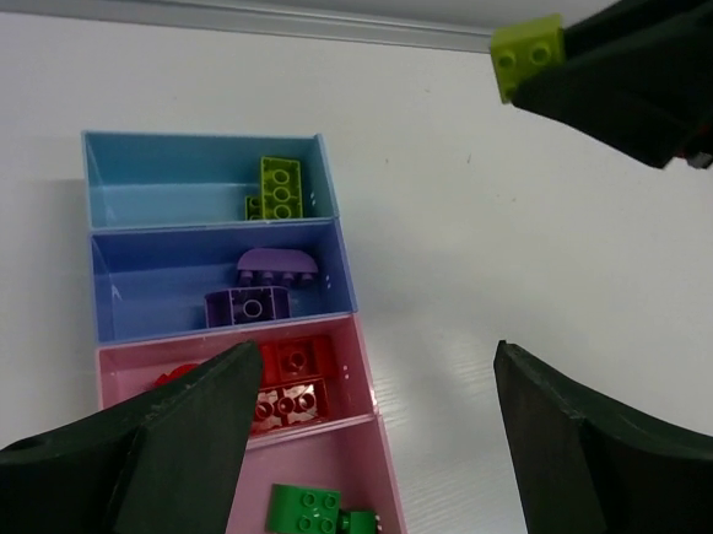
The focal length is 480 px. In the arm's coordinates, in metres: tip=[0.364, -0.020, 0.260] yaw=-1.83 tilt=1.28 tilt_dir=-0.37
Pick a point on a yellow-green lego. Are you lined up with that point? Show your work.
Yellow-green lego: pixel (530, 47)
Going straight down, the gripper lands at: (281, 427)
Gap right in the picture ≈ 0.070 m
Gap up in the picture ≈ 0.149 m
Picture right, in the arm's axes = (cos(yaw), sin(yaw)) = (cos(-1.83), sin(-1.83)) = (-0.256, -0.967)
Picture up, in the arm's axes = (-sin(yaw), cos(yaw)) = (0.967, -0.256)
Move = gap right × picture right + gap up × picture up = 0.070 × (-0.256, -0.967) + 0.149 × (0.967, -0.256) = (0.126, -0.106) m
Goal = tip + move = (0.364, -0.020) + (0.126, -0.106) = (0.490, -0.126) m
Distance to move = √(0.126² + (-0.106)²) = 0.165 m
Lined up (within 0.02 m)? 0.165 ≥ 0.02, so no
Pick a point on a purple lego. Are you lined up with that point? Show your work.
Purple lego: pixel (260, 303)
Going straight down, the gripper lands at: (281, 427)
Gap right in the picture ≈ -0.021 m
Gap up in the picture ≈ 0.092 m
Picture right, in the arm's axes = (cos(yaw), sin(yaw)) = (cos(-1.83), sin(-1.83)) = (-0.256, -0.967)
Picture up, in the arm's axes = (-sin(yaw), cos(yaw)) = (0.967, -0.256)
Move = gap right × picture right + gap up × picture up = -0.021 × (-0.256, -0.967) + 0.092 × (0.967, -0.256) = (0.094, -0.003) m
Goal = tip + move = (0.364, -0.020) + (0.094, -0.003) = (0.458, -0.023) m
Distance to move = √(0.094² + (-0.003)²) = 0.094 m
Lined up (within 0.02 m)? 0.094 ≥ 0.02, so no
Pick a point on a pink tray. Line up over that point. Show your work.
Pink tray: pixel (341, 454)
Going straight down, the gripper lands at: (281, 427)
Gap right in the picture ≈ 0.055 m
Gap up in the picture ≈ -0.013 m
Picture right, in the arm's axes = (cos(yaw), sin(yaw)) = (cos(-1.83), sin(-1.83)) = (-0.256, -0.967)
Picture up, in the arm's axes = (-sin(yaw), cos(yaw)) = (0.967, -0.256)
Move = gap right × picture right + gap up × picture up = 0.055 × (-0.256, -0.967) + (-0.013) × (0.967, -0.256) = (-0.027, -0.050) m
Goal = tip + move = (0.364, -0.020) + (-0.027, -0.050) = (0.337, -0.070) m
Distance to move = √((-0.027)² + (-0.050)²) = 0.057 m
Lined up before moving (within 0.02 m)? 0.057 ≥ 0.02, so no
